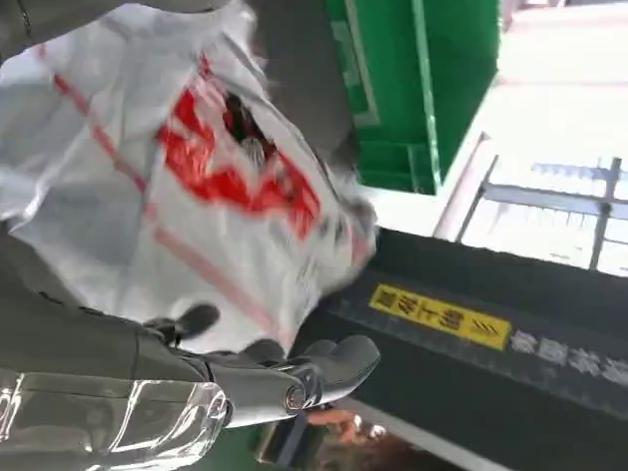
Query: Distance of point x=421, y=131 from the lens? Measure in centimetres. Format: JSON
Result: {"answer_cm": 49.1}
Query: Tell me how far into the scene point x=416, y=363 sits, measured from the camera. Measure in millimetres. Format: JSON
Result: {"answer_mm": 293}
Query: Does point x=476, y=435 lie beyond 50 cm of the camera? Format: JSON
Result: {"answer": false}
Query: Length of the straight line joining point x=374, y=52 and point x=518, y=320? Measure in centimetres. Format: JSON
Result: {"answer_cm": 30.8}
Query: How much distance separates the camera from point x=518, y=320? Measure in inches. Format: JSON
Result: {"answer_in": 11.7}
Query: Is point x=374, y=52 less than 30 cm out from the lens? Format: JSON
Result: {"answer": false}
